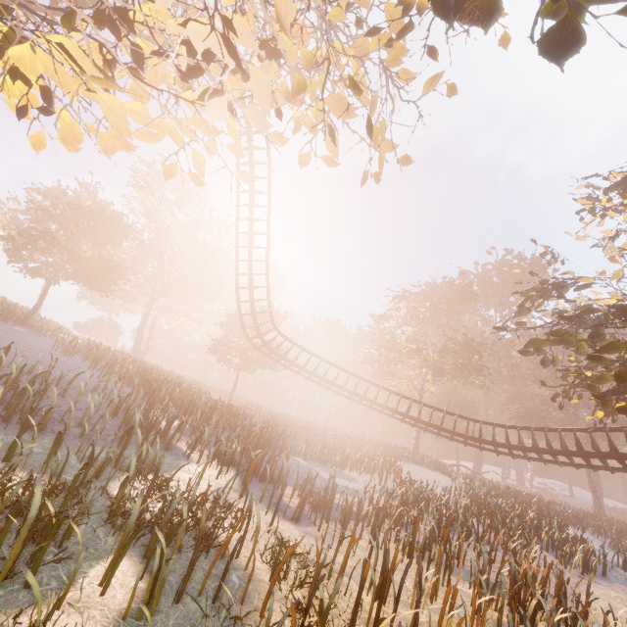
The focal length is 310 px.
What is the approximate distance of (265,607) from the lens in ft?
15.3

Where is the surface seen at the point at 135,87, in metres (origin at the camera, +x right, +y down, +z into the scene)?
(-3.04, -3.86, 5.36)

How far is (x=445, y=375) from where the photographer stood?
4047 centimetres

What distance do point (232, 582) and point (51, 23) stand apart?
8480mm

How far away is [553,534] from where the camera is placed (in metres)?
15.2

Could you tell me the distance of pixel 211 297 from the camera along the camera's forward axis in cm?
4391

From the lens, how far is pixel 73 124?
422 centimetres

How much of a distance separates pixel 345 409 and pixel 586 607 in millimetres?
60076

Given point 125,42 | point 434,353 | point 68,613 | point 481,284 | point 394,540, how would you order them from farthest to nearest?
point 481,284
point 434,353
point 394,540
point 125,42
point 68,613

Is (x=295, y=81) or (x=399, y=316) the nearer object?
(x=295, y=81)

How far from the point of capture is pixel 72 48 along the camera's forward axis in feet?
12.2

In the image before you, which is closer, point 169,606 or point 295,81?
point 295,81

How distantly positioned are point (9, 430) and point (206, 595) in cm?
583

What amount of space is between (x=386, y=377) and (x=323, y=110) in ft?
158

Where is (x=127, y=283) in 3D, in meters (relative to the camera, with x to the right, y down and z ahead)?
(-25.58, -4.12, 43.19)

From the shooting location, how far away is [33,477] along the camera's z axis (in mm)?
5758

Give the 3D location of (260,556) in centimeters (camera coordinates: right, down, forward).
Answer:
(-105, 479, 616)

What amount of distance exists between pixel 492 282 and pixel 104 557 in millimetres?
63094

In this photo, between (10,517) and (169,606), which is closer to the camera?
(10,517)

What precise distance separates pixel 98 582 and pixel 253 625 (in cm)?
220

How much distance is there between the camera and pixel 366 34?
3.98 metres

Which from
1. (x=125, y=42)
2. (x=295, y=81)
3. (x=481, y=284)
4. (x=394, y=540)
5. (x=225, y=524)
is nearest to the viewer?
(x=295, y=81)

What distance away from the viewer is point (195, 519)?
6.36 metres
